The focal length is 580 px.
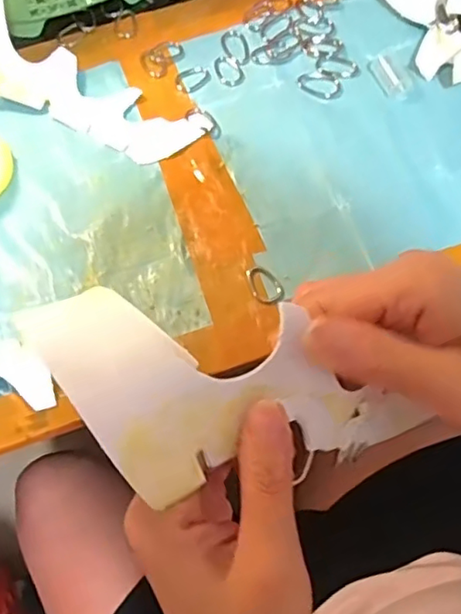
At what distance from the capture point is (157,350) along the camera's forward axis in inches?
8.16

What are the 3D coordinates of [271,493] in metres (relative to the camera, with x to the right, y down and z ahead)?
(0.015, 0.066, 0.204)

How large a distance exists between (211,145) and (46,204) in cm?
13.3

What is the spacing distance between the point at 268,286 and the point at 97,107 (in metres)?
0.200

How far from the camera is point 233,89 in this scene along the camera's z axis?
1.522 ft

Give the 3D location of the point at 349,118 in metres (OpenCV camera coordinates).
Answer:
(0.093, -0.148, 0.461)

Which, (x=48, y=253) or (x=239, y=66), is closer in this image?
(x=48, y=253)

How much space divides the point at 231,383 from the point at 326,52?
0.365 m

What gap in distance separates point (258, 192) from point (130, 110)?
0.404ft

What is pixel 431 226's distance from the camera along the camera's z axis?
1.386ft

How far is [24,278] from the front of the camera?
405mm

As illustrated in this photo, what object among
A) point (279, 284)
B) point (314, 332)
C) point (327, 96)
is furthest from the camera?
point (327, 96)

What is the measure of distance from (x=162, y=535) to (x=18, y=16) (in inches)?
16.82

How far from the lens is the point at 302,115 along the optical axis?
45.5 centimetres

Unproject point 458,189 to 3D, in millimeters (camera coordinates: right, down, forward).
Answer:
(169, -87, 437)

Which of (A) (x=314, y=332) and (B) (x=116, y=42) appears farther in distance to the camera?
(B) (x=116, y=42)

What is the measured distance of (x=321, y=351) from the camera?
0.666 ft

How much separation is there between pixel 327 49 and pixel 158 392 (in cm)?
38.0

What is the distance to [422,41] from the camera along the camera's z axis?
47.3 cm

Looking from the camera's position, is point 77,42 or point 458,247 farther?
point 77,42

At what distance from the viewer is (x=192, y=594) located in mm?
204

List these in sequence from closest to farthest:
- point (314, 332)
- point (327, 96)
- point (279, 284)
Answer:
point (314, 332), point (279, 284), point (327, 96)

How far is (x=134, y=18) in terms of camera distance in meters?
0.491
